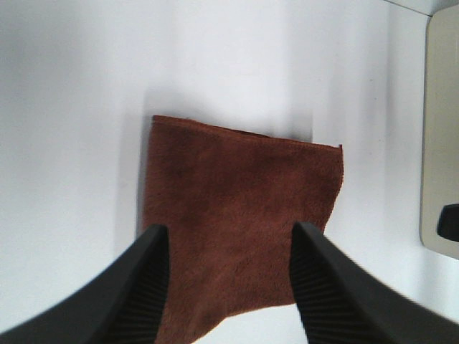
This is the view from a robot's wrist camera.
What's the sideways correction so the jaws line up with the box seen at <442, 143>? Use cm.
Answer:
Right: 26.1 cm.
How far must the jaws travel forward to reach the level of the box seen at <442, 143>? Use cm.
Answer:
30.1 cm.
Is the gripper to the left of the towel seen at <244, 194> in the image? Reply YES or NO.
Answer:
YES.
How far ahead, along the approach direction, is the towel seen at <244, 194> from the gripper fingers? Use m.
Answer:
0.145 m.
